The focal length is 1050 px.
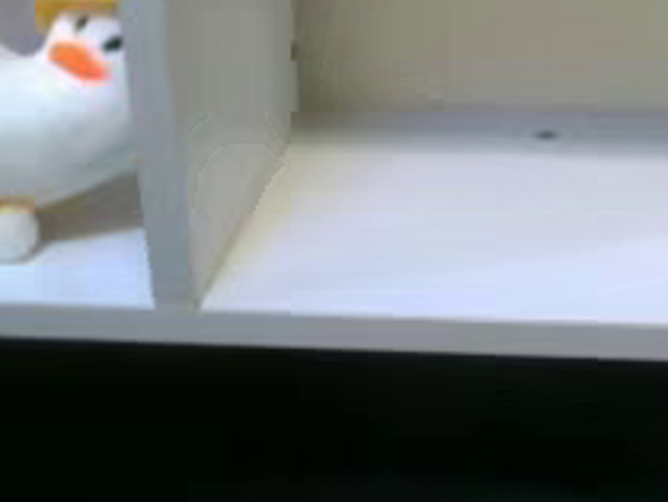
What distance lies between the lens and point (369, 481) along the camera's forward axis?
0.377 meters

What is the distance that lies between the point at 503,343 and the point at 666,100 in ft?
0.707

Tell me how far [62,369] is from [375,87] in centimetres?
18.4

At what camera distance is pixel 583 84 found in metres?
0.473

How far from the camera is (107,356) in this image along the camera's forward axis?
465 millimetres

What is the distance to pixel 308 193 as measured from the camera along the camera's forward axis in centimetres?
40.0

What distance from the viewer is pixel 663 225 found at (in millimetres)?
364

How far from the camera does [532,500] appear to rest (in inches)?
14.21

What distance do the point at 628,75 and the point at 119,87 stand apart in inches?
9.35

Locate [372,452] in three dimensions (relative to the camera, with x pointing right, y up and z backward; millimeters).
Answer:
(16, -76, -393)

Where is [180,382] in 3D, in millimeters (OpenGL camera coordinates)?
(-61, -55, -446)

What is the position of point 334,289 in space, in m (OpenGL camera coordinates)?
(0.001, -0.012, -0.328)

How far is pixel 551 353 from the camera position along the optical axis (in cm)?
30.9

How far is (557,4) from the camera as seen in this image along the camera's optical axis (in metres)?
0.460

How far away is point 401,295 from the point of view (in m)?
0.322

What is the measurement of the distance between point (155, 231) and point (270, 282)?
40 millimetres

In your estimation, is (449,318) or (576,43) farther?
(576,43)

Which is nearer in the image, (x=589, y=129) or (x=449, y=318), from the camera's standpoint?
(x=449, y=318)

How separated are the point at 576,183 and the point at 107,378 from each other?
21.0 cm

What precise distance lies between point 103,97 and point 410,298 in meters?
0.116
